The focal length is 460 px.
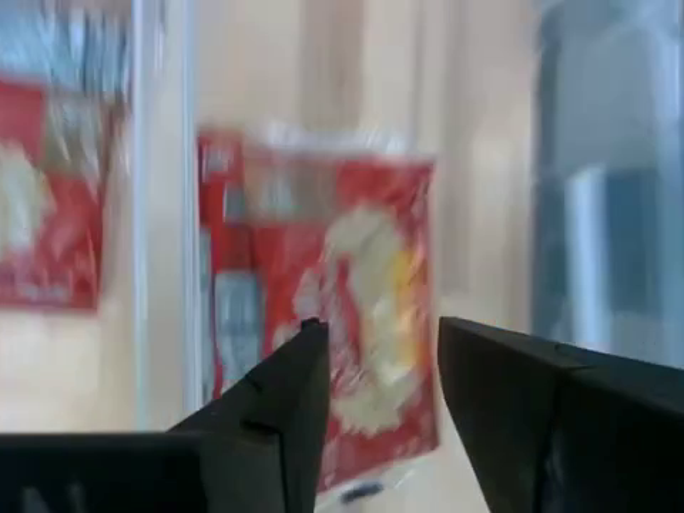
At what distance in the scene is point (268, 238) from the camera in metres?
0.266

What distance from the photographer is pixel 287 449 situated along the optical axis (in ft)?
0.197

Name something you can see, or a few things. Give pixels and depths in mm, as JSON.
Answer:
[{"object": "top bag", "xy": [337, 298], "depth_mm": 281}]

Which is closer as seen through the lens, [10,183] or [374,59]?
[10,183]

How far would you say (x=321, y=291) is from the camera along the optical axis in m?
0.278

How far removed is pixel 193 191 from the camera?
0.249 meters

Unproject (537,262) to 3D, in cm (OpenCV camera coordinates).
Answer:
(15.5, 0.5, 36.5)

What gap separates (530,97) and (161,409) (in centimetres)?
35.3

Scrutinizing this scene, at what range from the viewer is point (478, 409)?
81mm

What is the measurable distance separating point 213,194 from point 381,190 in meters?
0.109

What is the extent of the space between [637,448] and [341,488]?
258 mm

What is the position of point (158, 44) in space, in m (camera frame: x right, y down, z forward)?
(-0.097, -0.112, 0.242)

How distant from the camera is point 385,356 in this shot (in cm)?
29.2

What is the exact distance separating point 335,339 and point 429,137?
6.19 inches

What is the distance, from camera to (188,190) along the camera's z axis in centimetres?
24.9

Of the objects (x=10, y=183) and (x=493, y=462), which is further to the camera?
(x=10, y=183)

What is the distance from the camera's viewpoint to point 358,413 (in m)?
0.280

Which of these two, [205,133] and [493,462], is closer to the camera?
[493,462]
